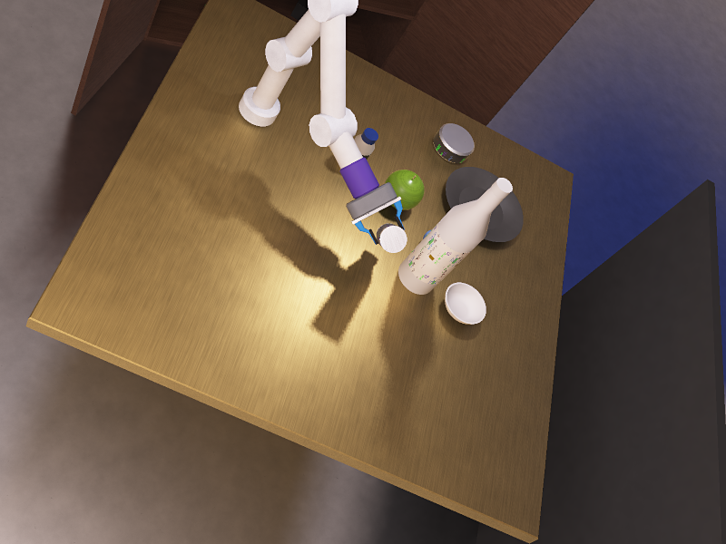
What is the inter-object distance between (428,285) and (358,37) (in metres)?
1.595

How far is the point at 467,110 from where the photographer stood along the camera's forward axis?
2761 mm

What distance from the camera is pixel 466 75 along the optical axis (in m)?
2.704

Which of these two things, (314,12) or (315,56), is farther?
(315,56)

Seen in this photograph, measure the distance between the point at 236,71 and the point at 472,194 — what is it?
53.8cm

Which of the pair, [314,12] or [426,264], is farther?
[426,264]

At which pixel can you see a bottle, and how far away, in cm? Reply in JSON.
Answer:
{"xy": [391, 238], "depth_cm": 149.8}

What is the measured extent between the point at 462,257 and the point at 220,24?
69.6 cm

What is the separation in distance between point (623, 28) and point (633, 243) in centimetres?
199.0

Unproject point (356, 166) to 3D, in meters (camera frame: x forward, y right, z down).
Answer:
(1.530, -0.012, -0.180)

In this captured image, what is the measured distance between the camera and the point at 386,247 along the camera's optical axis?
149.9cm

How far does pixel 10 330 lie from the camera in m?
1.981

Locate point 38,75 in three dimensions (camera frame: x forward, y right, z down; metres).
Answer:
(2.366, -0.856, -0.518)

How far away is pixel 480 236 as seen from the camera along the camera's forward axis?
1.522 metres

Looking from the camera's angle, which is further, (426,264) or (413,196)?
(413,196)

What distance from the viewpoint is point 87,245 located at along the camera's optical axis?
140.9 centimetres

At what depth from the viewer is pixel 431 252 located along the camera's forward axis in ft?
5.162

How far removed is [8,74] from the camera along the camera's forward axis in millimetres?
2326
